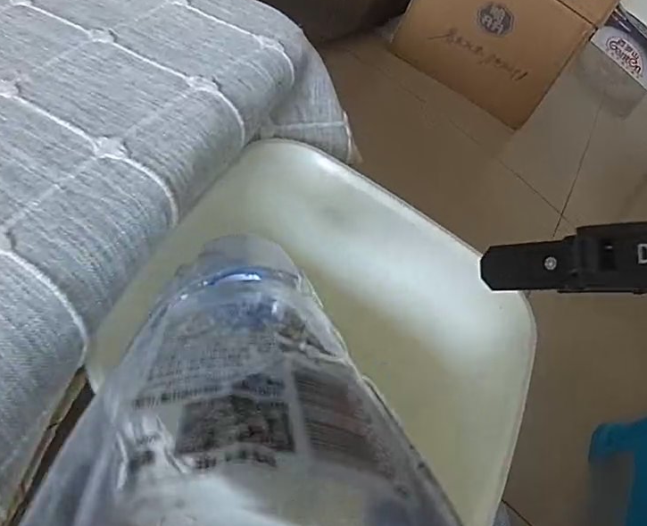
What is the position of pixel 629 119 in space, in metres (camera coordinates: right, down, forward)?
(1.044, -0.512, 1.612)

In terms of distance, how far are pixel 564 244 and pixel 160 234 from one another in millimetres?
165

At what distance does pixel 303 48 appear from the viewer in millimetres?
346

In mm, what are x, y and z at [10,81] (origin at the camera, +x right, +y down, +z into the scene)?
(-154, -99, 237)

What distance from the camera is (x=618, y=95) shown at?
68.25 inches

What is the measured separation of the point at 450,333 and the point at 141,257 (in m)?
0.251

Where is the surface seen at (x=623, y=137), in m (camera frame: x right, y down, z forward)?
(0.910, -0.399, 1.454)

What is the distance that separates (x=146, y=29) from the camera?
0.980 feet

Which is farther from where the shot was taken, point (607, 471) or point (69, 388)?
point (607, 471)

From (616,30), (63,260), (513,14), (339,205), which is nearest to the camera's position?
(63,260)

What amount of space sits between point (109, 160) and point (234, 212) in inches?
4.91

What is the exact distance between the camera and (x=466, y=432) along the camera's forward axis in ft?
1.088

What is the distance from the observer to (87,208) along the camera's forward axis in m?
0.208

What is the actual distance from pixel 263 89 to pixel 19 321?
194mm

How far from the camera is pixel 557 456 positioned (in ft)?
2.110

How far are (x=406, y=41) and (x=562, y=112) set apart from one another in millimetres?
525

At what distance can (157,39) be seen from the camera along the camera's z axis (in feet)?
0.968

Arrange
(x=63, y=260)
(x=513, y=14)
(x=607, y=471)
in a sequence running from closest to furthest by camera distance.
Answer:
(x=63, y=260) → (x=607, y=471) → (x=513, y=14)

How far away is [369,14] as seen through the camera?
3.385 feet

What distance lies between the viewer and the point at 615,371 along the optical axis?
2.597 ft

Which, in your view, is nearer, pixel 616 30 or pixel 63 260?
pixel 63 260

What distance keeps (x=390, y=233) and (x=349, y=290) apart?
0.064m

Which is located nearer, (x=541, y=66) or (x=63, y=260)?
(x=63, y=260)
